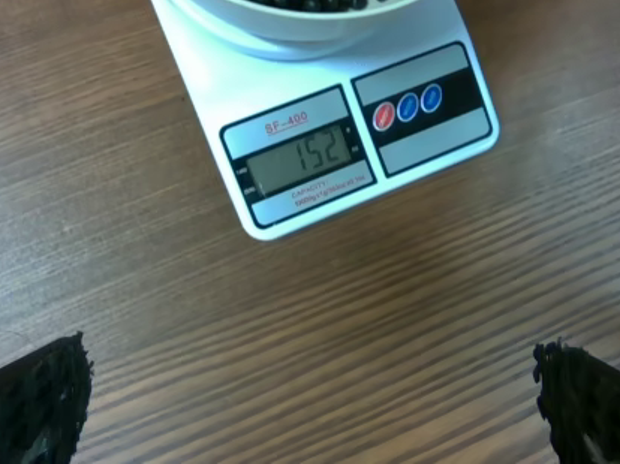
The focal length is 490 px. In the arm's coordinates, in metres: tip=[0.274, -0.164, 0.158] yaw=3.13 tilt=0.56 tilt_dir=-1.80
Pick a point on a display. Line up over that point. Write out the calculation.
Display: at (300, 162)
Going straight down, the gripper lands at: (282, 287)
Offset right in the image ≈ 0.007 m
Offset up in the image ≈ 0.065 m
Image right, in the arm's axes = (cos(yaw), sin(yaw)) = (cos(3.13), sin(3.13)) = (-1.000, 0.012)
Image up, in the arm's axes = (-sin(yaw), cos(yaw)) = (-0.012, -1.000)
Move = offset right × image right + offset up × image up = 0.007 × (-1.000, 0.012) + 0.065 × (-0.012, -1.000) = (-0.008, -0.065) m
Target = tip + move = (0.274, -0.164) + (-0.008, -0.065) = (0.266, -0.229) m
Length of the move = √((-0.008)² + (-0.065)²) = 0.065 m
Already lined up (within 0.02 m)? 0.065 ≥ 0.02, so no
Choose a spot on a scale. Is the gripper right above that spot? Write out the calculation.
Scale: at (205, 83)
Going straight down, the gripper lands at: (282, 287)
Offset right in the image ≈ -0.040 m
Offset up in the image ≈ 0.104 m
Image right, in the arm's axes = (cos(yaw), sin(yaw)) = (cos(3.13), sin(3.13)) = (-1.000, 0.012)
Image up, in the arm's axes = (-sin(yaw), cos(yaw)) = (-0.012, -1.000)
Move = offset right × image right + offset up × image up = -0.040 × (-1.000, 0.012) + 0.104 × (-0.012, -1.000) = (0.039, -0.104) m
Target = tip + move = (0.274, -0.164) + (0.039, -0.104) = (0.313, -0.268) m
Length of the move = √(0.039² + (-0.104)²) = 0.111 m
Lined up (within 0.02 m)? 0.111 ≥ 0.02, so no
